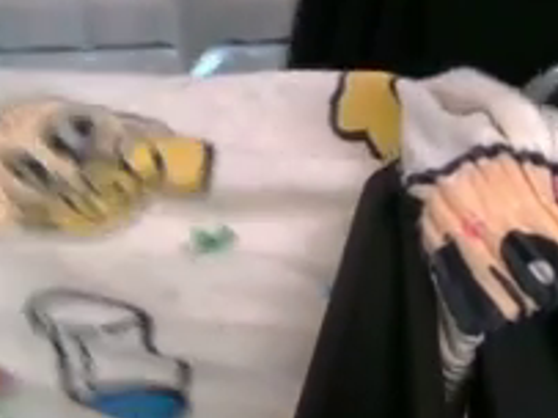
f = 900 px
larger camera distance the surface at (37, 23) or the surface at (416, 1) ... The surface at (37, 23).
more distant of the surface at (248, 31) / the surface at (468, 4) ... The surface at (248, 31).
